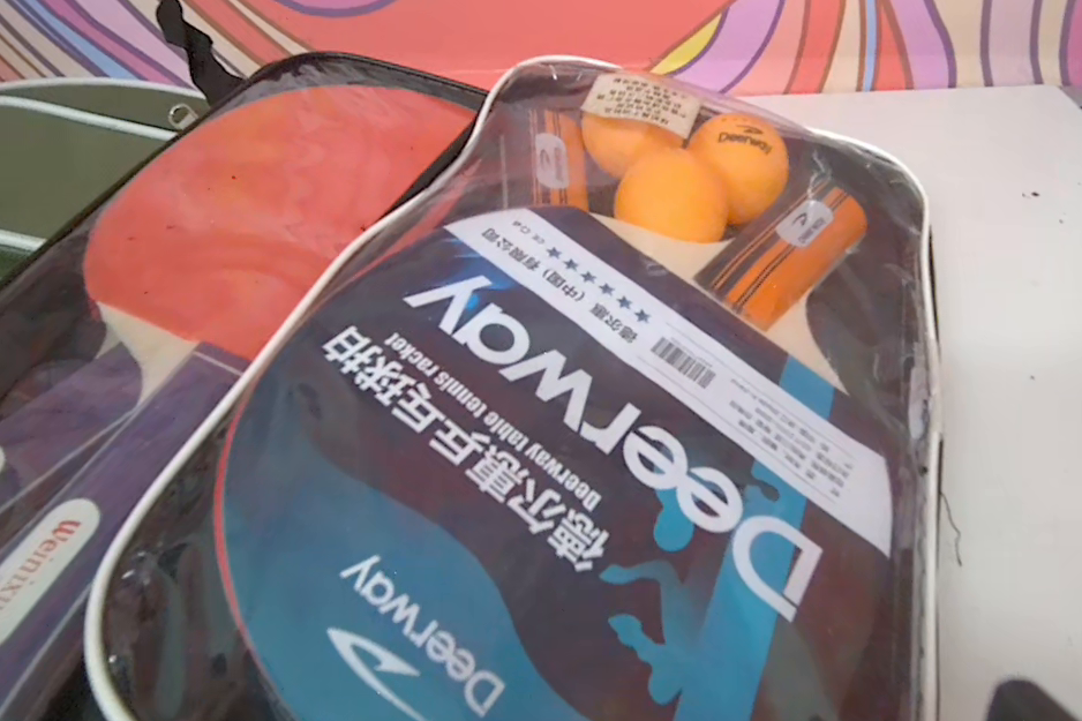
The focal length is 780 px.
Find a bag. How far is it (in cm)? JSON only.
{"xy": [541, 517], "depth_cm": 17.2}
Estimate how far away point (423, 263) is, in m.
0.214
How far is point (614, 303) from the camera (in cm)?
22.2
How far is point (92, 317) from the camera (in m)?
0.223
